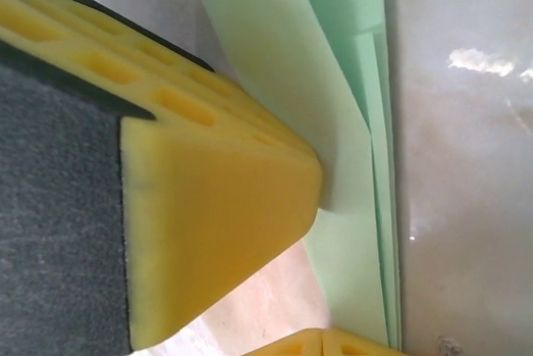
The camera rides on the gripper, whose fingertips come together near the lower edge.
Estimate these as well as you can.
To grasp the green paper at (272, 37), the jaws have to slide left.
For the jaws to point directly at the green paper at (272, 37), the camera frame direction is up.
